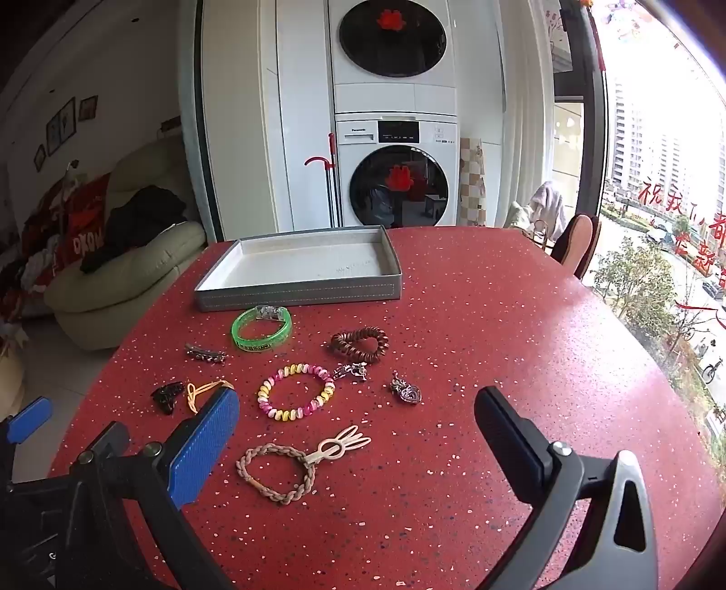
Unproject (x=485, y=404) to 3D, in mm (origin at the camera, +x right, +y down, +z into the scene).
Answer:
(49, 35, 93)

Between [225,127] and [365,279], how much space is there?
3.274 feet

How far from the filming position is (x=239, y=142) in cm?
88.7

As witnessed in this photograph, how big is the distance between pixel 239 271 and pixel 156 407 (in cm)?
29.4

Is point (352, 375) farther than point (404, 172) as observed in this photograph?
No

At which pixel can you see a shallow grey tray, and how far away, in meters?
(299, 293), 0.353 meters

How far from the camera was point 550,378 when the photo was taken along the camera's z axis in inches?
9.06

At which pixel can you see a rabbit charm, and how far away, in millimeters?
(316,457), 183 millimeters

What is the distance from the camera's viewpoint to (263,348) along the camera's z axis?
292 mm

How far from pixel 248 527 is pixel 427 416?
0.167 m

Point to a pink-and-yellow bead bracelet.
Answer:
[296, 390]

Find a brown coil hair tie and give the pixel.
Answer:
(360,345)

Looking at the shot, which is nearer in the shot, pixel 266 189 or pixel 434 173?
pixel 266 189

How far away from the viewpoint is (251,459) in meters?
0.187

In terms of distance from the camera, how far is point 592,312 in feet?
1.005

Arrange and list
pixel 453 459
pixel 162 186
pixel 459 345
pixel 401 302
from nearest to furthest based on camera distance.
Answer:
pixel 453 459
pixel 459 345
pixel 401 302
pixel 162 186

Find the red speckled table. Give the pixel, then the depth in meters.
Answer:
(499, 341), 0.283 meters

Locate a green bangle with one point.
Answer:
(261, 328)

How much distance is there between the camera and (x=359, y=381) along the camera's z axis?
255mm

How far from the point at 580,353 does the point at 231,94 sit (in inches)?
50.03

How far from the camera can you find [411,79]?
3.093 ft

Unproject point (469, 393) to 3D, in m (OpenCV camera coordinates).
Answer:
(0.104, 0.076, 0.232)

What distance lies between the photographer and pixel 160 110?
129.0cm
